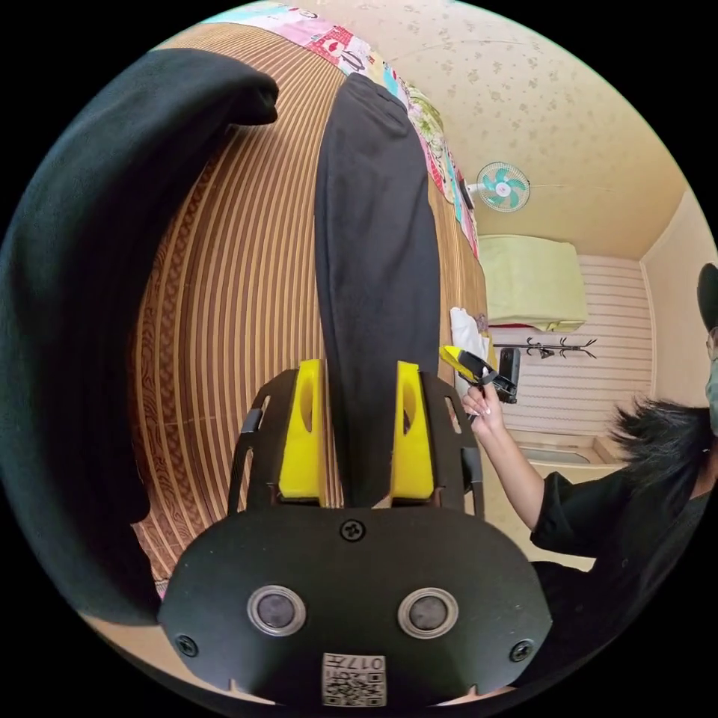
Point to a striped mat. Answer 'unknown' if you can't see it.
<239, 284>
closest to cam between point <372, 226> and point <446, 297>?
point <372, 226>
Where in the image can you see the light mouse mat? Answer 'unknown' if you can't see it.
unknown
